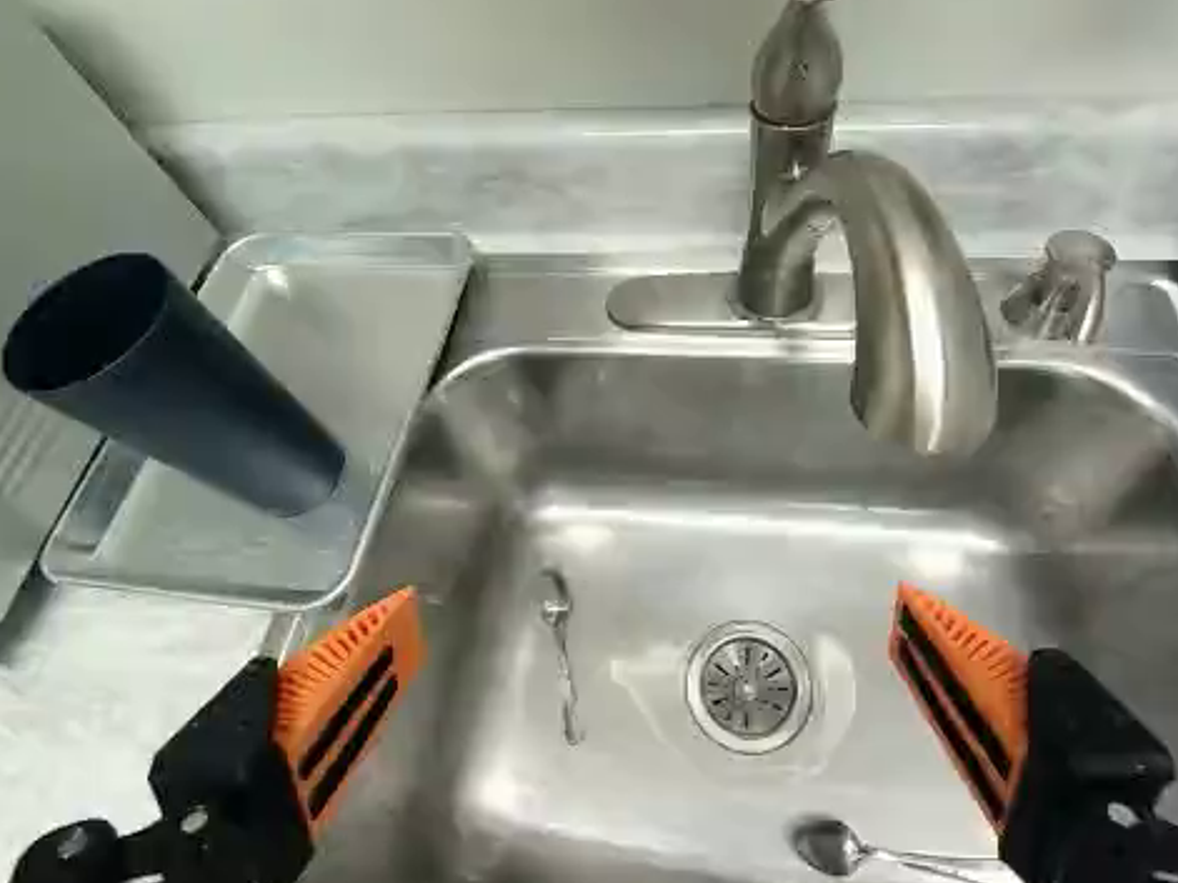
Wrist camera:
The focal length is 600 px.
If a sideways scanning beam hits the dark cup seen at <146, 371> after the faucet seen at <924, 358>, is it travelling toward the left or right?
left
Sweeping across the picture rightward, which of the dark cup seen at <146, 371> or the faucet seen at <924, 358> gets touched last?
the faucet
